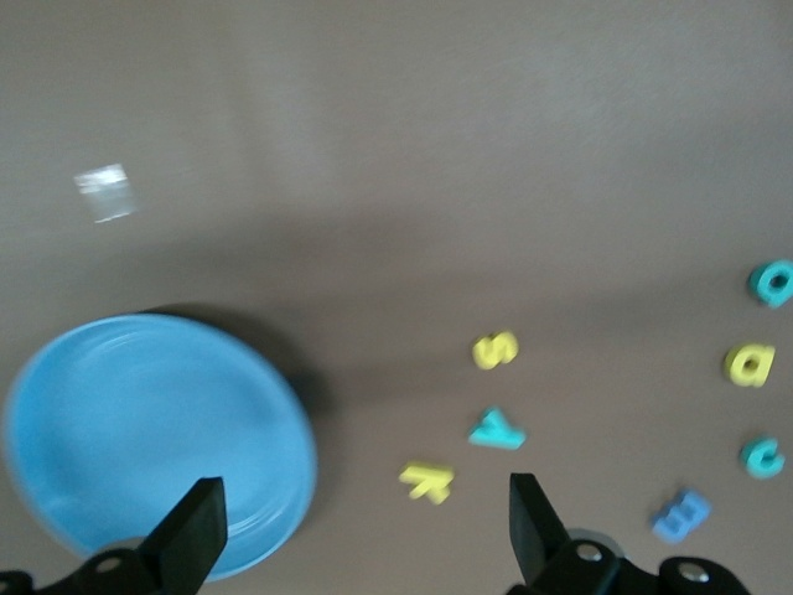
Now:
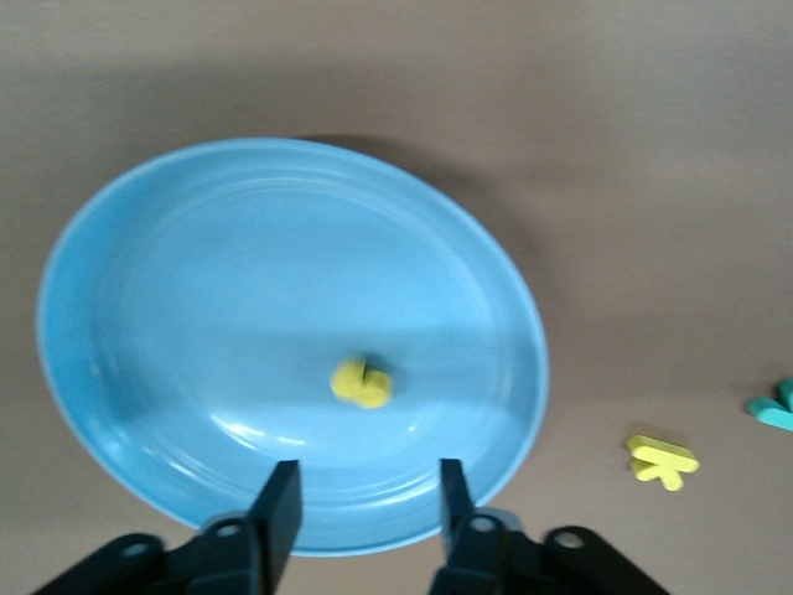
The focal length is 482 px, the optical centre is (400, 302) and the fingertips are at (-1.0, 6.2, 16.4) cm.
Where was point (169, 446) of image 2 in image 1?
[100, 506]
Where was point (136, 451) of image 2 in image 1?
[75, 507]
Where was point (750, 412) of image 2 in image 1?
[468, 439]
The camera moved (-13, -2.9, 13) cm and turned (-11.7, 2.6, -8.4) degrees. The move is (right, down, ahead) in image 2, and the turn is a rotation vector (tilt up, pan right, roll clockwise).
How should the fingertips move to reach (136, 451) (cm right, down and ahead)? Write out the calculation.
In image 1: (75, 507)
Lens distortion: small
Without the rotation = (75, 507) rotated by (11.7, -2.6, 8.4) degrees = (42, 355)
Parallax in y = 355 - 451 = -96 px
Pixels from centre = 355 - 302 = 53 px
Depth = (focal length * move down - pixels from centre * move ahead) / parallax = (482 * (-2.9) - 53 * 13) / (-96) = (-1397.8 - 689) / (-96) = -2086.8 / (-96) = 21.7 cm
Right of the camera ~ -12.0 cm
Down from the camera ~ 6.8 cm
Offset = (right, down, depth) - fingertips = (-12.0, 6.8, 21.7) - (-1.0, 6.2, 16.4) = (-11.0, 0.6, 5.3) cm
Between the fingers? no
